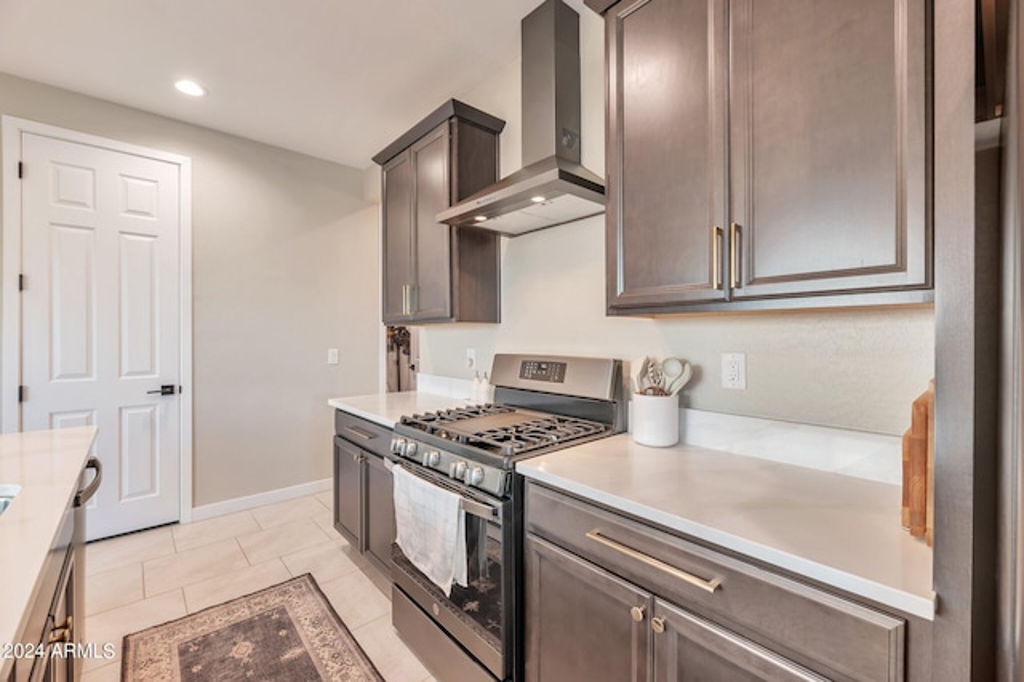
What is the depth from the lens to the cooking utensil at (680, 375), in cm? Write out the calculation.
Edge pixels: (676, 358), (676, 394)
Physical span across the line of sight ≈ 13.5 cm
Span in the image = 394 - 358 = 36 px
Focal length ≈ 440 px
Distance from the camera = focal length × physical span / span in the image = 440 × 13.5 / 36 = 165.0 cm
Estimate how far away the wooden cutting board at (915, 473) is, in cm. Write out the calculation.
Edge pixels: (929, 380), (927, 544)
Physical span across the line of sight ≈ 32.3 cm
Span in the image = √((929 - 927)² + (544 - 380)²) = 164 px
Distance from the camera = focal length × physical span / span in the image = 440 × 32.3 / 164 = 86.7 cm
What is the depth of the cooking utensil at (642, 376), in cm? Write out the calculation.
Edge pixels: (645, 355), (639, 393)
Physical span across the line of sight ≈ 15.0 cm
Span in the image = √((645 - 639)² + (393 - 355)²) = 38 px
Distance from the camera = focal length × physical span / span in the image = 440 × 15.0 / 38 = 173.7 cm
